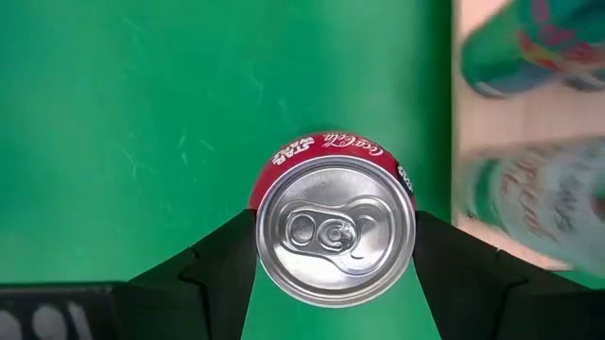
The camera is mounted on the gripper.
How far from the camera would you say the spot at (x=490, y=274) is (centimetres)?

6 centimetres

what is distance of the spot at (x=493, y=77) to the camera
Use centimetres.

19 centimetres

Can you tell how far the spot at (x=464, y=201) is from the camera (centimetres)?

22 centimetres

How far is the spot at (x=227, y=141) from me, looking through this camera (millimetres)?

265 millimetres

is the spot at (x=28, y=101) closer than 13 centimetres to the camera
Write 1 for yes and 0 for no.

0

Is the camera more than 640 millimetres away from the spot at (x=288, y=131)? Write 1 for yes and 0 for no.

0

